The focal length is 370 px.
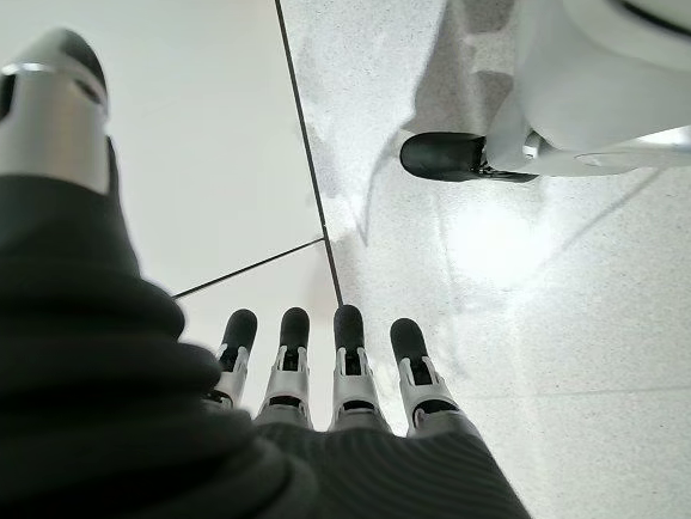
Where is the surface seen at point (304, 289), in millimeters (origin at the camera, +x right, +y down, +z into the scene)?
(-48, 35, 427)

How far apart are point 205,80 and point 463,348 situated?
50.7 cm

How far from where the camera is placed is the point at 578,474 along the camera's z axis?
59.7 cm

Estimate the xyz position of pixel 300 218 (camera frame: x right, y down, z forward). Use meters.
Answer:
(-0.054, -0.050, 0.445)

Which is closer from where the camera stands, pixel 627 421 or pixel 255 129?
pixel 255 129

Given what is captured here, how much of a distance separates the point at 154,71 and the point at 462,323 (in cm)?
51.8

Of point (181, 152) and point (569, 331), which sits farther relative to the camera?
point (569, 331)

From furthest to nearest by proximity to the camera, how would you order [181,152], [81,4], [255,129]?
1. [255,129]
2. [181,152]
3. [81,4]

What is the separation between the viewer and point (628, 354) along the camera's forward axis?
56.9cm

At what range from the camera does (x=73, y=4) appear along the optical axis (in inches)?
6.89

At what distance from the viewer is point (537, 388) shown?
0.59 m

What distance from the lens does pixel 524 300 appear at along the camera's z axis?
0.58 m

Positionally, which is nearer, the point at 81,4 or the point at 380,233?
the point at 81,4

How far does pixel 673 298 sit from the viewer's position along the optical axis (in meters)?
0.55

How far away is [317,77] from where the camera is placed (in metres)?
0.56

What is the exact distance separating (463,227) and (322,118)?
267 mm

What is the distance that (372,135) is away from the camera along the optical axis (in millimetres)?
567

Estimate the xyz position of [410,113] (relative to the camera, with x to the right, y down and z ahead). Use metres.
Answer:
(0.092, -0.212, 0.552)

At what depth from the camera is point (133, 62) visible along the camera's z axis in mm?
210

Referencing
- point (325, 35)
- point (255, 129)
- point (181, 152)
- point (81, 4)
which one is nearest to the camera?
point (81, 4)

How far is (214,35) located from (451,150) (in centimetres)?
33.2

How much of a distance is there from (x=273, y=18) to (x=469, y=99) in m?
0.28

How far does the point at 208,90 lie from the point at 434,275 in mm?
421
